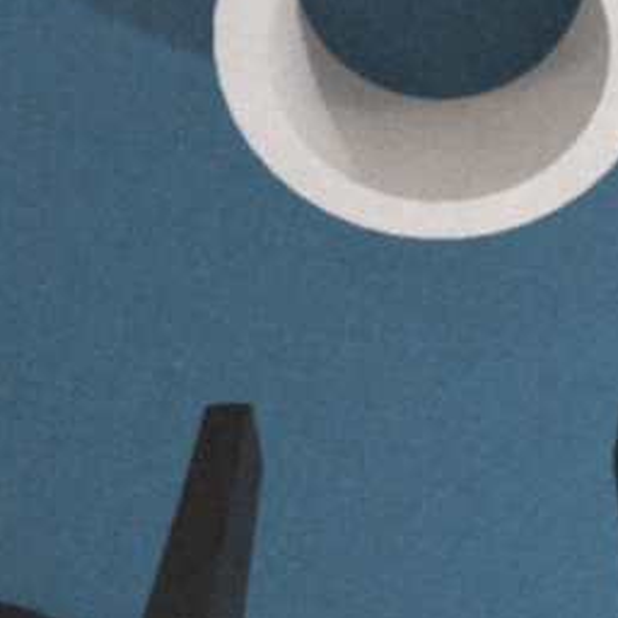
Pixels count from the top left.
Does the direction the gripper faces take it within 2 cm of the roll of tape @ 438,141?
Nope
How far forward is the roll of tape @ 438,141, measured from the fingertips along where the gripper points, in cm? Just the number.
13.7
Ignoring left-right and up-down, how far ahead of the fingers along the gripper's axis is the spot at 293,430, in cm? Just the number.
15.4
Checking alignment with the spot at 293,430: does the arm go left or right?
left
